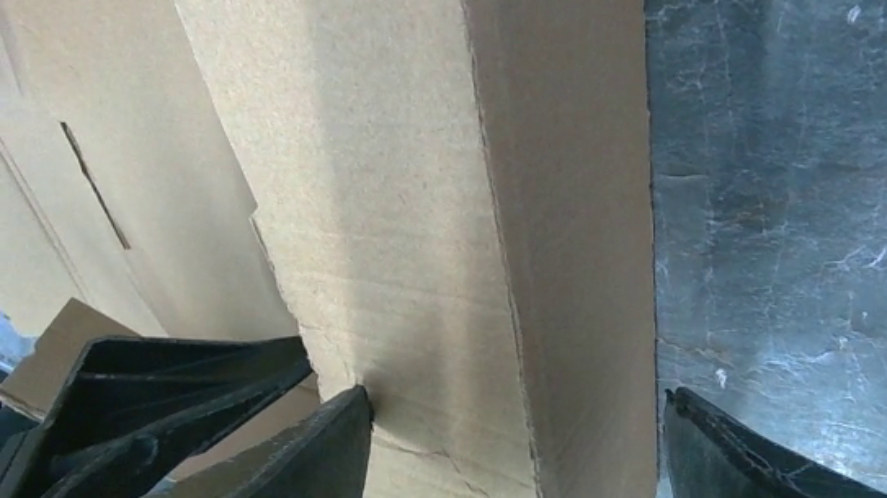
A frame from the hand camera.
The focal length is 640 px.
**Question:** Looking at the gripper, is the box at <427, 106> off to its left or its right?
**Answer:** Hmm, left.

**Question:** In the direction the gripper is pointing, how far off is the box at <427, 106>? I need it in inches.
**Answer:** 0.3 in ahead.

